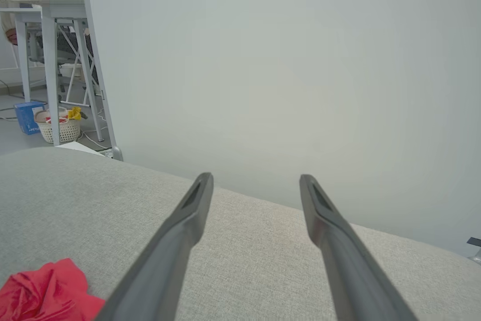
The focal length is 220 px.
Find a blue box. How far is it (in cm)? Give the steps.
Position in the image: (26, 109)
Edge pixels: (28, 102), (33, 133)
Span in pixels = sqrt((33 - 28)**2 + (133 - 102)**2) = 31 px
Real span ~ 22.2 cm
Depth = focal length * real span / span in pixels = 220 * 22.2 / 31 = 157.5 cm
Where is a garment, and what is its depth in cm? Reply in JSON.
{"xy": [42, 294], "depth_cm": 19.9}
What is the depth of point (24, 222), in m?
0.319
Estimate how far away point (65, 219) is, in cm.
33.1
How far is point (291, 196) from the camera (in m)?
0.640
